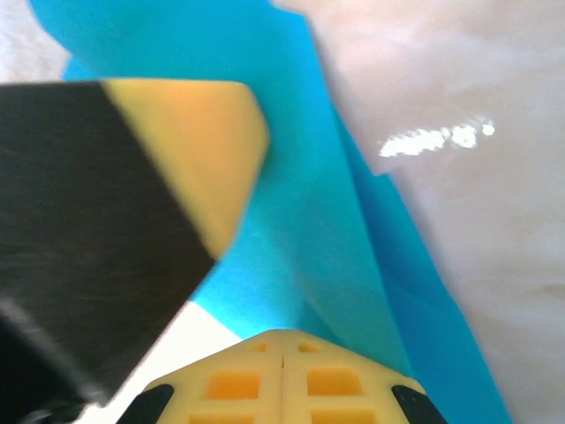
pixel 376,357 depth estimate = 87 millimetres
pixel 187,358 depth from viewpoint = 141 millimetres
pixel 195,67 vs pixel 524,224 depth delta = 34 millimetres
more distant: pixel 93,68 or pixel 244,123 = Pixel 93,68
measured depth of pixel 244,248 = 107 millimetres
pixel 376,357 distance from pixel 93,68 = 134 millimetres
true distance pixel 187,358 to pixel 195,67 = 110 millimetres
